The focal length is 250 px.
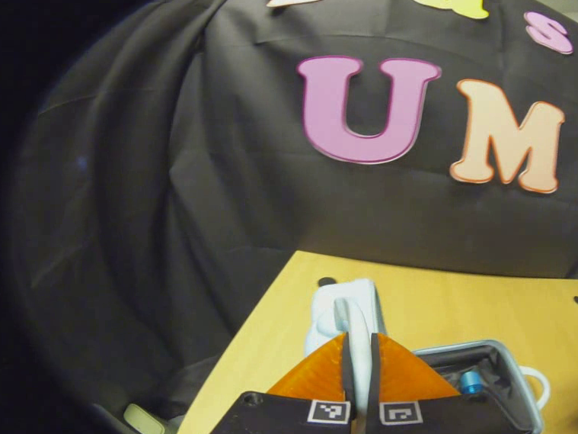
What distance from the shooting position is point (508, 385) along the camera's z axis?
0.190 meters

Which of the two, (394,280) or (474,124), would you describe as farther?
(394,280)

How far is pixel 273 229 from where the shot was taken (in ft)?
2.555

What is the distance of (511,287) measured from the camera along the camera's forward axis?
0.473 m

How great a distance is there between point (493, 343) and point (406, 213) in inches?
16.64

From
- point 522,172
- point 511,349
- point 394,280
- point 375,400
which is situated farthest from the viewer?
point 394,280

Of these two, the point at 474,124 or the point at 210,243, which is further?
the point at 210,243

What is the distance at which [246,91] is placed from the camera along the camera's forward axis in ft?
1.880

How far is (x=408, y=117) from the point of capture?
0.454m

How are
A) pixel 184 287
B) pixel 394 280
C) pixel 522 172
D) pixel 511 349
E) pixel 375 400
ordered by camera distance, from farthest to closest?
pixel 184 287 → pixel 394 280 → pixel 522 172 → pixel 511 349 → pixel 375 400

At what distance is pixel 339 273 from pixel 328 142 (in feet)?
1.327

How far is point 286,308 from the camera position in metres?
0.550

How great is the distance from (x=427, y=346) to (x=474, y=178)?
466mm

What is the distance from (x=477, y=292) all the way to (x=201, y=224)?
0.900 metres

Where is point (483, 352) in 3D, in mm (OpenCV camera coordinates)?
(333, 286, 271)

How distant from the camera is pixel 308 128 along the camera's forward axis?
1.852ft

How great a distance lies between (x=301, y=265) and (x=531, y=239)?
0.715m

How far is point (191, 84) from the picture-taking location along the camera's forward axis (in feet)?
2.022

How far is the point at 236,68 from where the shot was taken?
546 mm

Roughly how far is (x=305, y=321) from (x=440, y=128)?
587mm

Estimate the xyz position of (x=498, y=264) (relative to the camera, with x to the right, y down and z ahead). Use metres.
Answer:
(0.627, 0.161, 0.526)

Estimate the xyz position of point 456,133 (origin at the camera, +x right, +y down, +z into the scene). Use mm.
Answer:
(360, -231, 428)
